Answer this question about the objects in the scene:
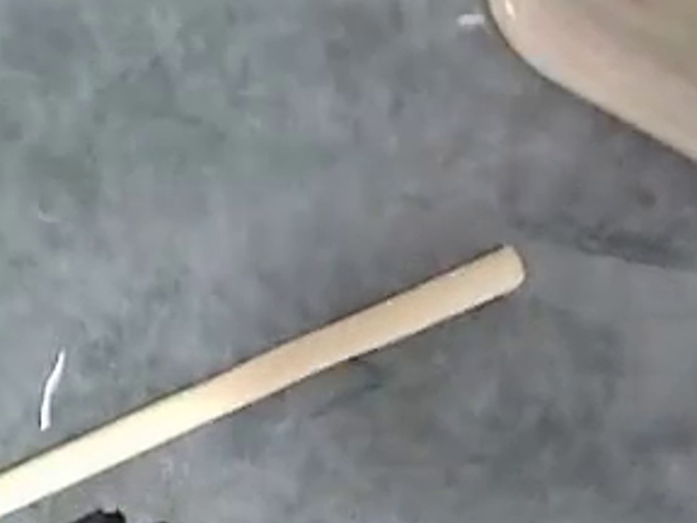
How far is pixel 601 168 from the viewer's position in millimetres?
162

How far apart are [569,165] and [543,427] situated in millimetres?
38

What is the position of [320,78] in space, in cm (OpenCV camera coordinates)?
(-0.4, -2.5, 15.6)

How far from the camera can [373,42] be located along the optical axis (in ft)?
0.51

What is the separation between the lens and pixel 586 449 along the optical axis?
0.17m

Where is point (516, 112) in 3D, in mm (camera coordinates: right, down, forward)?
(23, -20, 160)

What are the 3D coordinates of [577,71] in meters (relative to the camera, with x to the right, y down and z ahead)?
(0.031, -0.025, 0.157)

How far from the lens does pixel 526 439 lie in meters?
0.17

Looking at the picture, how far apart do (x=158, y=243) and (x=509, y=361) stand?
5.4cm

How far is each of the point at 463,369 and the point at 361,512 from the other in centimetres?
2.6

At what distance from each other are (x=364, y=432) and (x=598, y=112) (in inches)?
2.20

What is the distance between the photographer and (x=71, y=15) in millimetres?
151

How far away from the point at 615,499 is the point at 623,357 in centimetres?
2.2

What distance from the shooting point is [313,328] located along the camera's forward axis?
160 mm

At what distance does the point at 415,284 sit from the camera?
0.528 ft

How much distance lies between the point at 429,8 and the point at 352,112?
0.056ft

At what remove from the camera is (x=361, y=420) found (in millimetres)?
162

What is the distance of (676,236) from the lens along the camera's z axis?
16.5 centimetres
